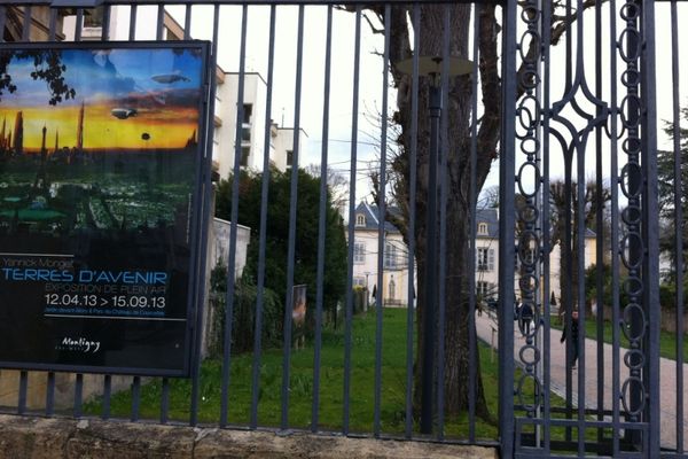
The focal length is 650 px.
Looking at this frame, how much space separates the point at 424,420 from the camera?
5.52m

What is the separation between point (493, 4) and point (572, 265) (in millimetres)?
1663

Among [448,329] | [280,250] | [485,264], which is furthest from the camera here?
[280,250]

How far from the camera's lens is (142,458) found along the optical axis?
11.3 feet

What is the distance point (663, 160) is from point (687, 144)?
511 centimetres

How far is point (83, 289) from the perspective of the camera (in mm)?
3662

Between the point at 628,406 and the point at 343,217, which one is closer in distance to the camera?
the point at 628,406

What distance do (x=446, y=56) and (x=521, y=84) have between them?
465 millimetres

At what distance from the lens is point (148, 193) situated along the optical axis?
3.66 meters

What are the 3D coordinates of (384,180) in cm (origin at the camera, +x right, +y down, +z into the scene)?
(22, -27, 354)

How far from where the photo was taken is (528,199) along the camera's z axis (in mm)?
3434

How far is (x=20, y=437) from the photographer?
11.6ft

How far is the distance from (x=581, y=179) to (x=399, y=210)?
614cm

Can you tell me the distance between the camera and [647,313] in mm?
3393

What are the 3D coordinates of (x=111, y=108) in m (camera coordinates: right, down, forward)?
(-1.34, -0.70, 3.73)

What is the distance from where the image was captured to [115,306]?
3.63m

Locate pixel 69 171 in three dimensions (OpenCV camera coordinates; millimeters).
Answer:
(-1583, -334, 3729)

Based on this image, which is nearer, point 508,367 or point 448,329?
point 508,367

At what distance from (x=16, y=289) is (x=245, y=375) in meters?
7.39

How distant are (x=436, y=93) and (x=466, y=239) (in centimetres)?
226

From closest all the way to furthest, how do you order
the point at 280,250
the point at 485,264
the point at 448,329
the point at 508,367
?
the point at 508,367 → the point at 485,264 → the point at 448,329 → the point at 280,250

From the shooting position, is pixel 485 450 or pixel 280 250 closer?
pixel 485 450

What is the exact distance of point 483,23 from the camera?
6992 millimetres
